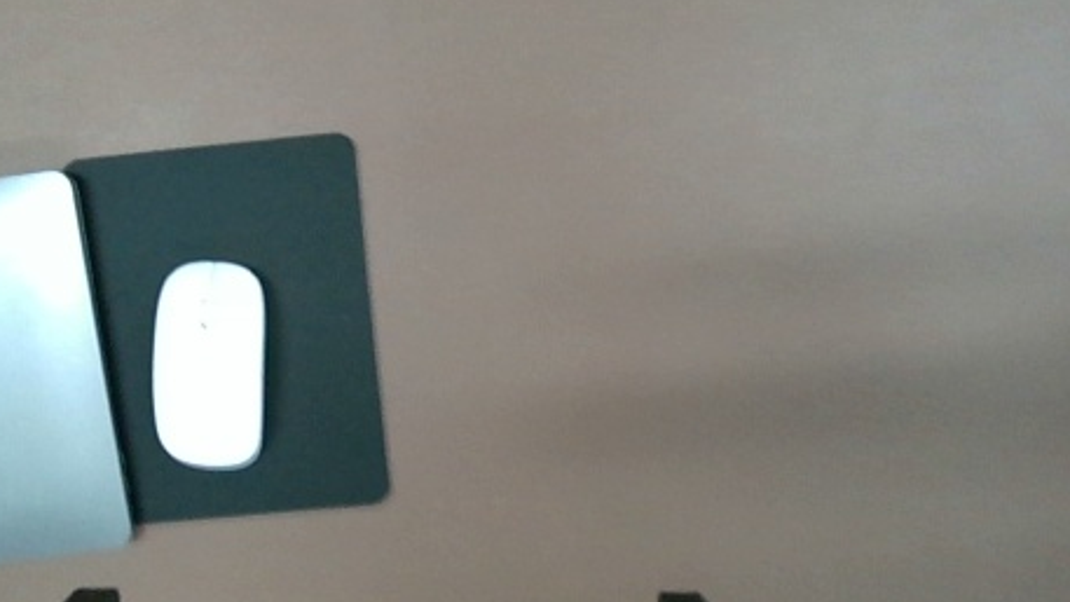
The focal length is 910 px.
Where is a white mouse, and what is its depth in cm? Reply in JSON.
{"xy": [211, 303], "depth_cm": 48.5}
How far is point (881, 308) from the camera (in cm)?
49.9
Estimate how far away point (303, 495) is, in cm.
51.0
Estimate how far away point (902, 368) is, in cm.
50.2
